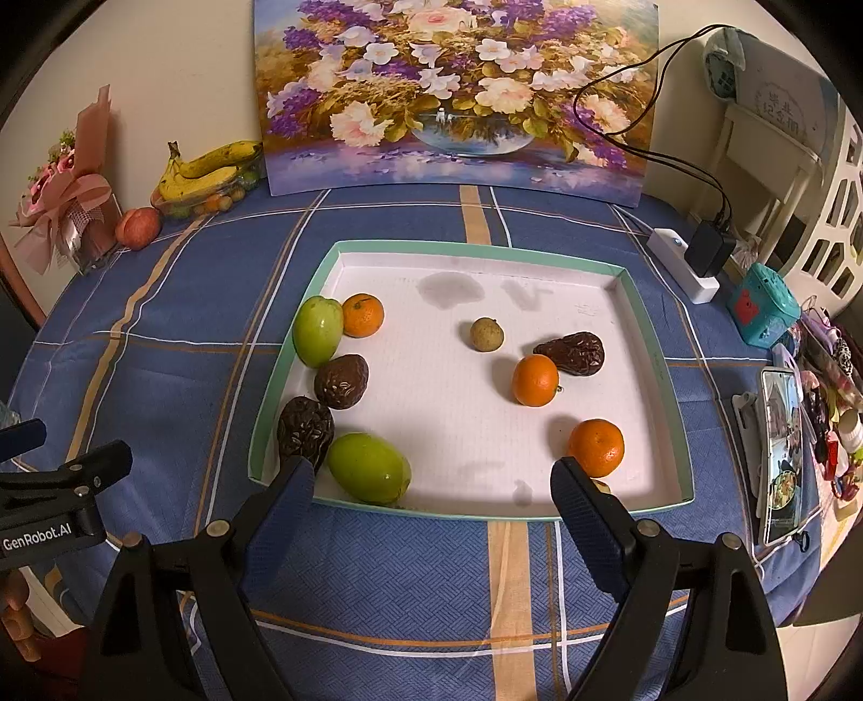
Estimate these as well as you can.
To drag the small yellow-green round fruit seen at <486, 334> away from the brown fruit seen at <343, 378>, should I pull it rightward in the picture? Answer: yes
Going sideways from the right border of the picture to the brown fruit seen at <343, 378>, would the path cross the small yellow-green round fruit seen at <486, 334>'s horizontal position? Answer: yes
